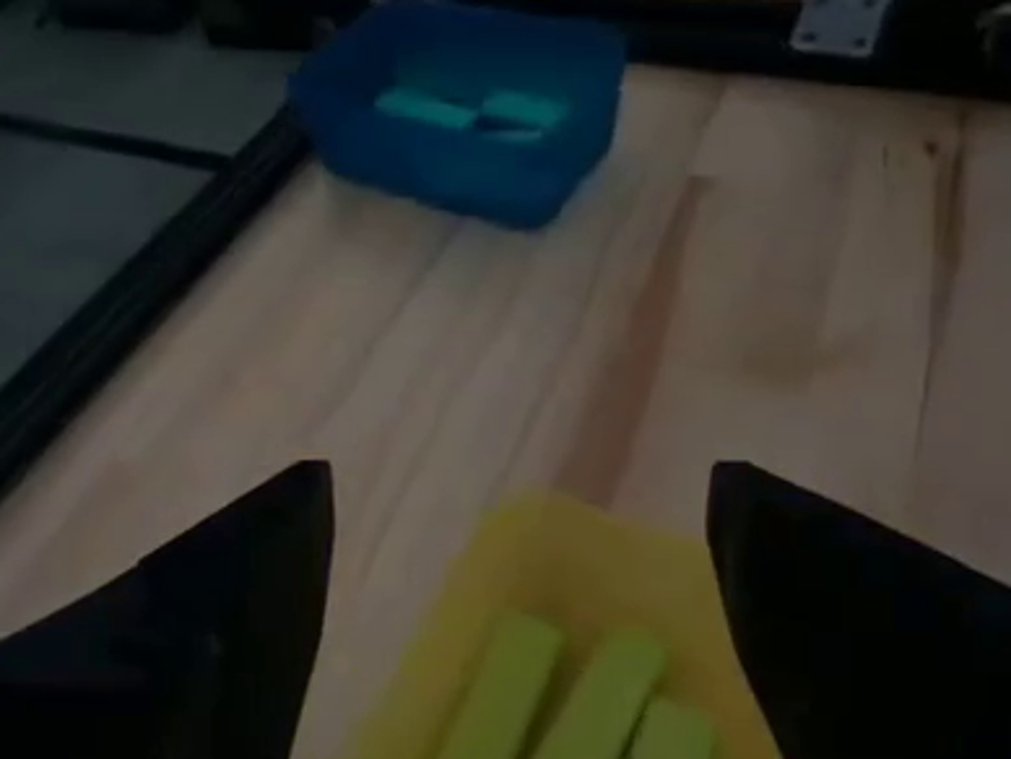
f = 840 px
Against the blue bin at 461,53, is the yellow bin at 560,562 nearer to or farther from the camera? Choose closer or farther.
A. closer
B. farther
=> A
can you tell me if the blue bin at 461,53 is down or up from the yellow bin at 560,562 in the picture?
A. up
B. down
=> A
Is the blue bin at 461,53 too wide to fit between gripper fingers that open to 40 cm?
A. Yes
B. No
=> B
